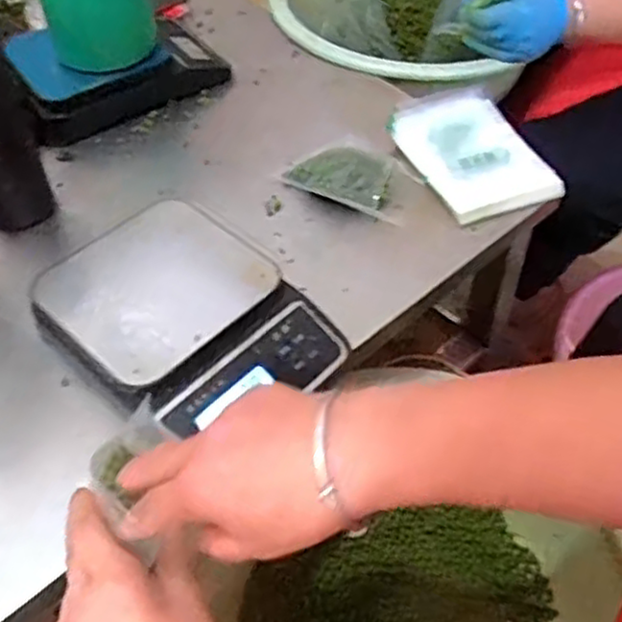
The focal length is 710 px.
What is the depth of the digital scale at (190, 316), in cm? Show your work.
Opposite edges: (137, 212), (315, 389)
Physical size ≈ 19.2 cm
Size in the image = √((315 - 137)² + (389 - 212)²) = 251 px
Depth = focal length × physical size / size in the image = 710 × 19.2 / 251 = 54.3 cm
